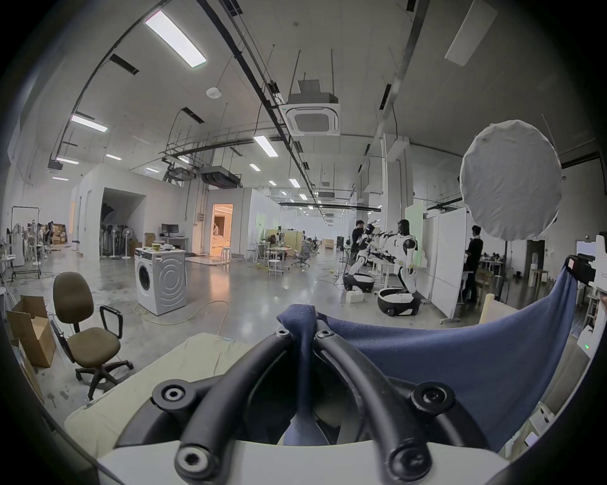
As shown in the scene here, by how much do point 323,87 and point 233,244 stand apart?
6511 mm

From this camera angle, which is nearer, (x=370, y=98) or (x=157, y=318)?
(x=157, y=318)

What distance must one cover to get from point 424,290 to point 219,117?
7949mm

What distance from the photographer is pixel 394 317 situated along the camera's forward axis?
2.475 m

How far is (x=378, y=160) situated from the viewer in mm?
6577

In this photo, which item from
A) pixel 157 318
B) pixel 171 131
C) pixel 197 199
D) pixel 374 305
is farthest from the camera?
pixel 197 199

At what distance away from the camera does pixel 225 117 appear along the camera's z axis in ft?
15.963

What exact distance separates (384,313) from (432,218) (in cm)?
227.8

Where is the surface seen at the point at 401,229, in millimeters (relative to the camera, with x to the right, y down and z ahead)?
(1634, -226, 2712)

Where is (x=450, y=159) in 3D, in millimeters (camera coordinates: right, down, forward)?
(6201, -3533, 5365)

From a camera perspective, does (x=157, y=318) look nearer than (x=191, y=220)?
Yes

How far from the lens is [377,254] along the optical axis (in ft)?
9.521

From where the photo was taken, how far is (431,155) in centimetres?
560.3

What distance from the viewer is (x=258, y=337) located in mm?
1899

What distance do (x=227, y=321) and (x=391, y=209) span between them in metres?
5.779

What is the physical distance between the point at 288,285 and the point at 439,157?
7.662 m

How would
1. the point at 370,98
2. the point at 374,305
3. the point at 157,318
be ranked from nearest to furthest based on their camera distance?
the point at 157,318 < the point at 374,305 < the point at 370,98

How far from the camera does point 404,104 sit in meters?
3.582

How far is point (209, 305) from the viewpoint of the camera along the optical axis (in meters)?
2.570

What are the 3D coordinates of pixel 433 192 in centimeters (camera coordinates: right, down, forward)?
(554.9, -219.1, 621.2)

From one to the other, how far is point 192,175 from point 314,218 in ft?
18.813

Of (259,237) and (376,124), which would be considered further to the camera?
(259,237)

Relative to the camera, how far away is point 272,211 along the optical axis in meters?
7.720
